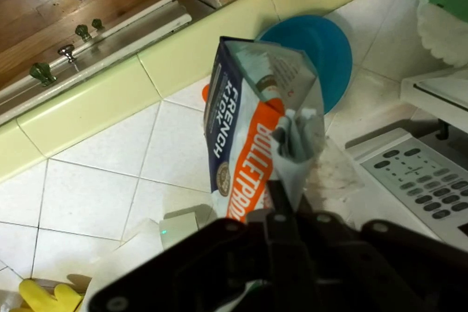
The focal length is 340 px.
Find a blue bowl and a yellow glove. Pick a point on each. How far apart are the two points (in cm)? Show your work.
Blue bowl: pixel (336, 65), depth ≈ 38.0 cm
Yellow glove: pixel (43, 305), depth ≈ 47.8 cm
Difference across the image ≈ 48.4 cm
Depth difference = 47.8 - 38.0 = 9.8 cm
Straight-line distance = √(difference across the image² + depth difference²) = √(48.4² + 9.8²) = 49.4 cm
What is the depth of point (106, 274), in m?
0.497
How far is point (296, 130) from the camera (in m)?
0.153
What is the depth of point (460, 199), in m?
0.318
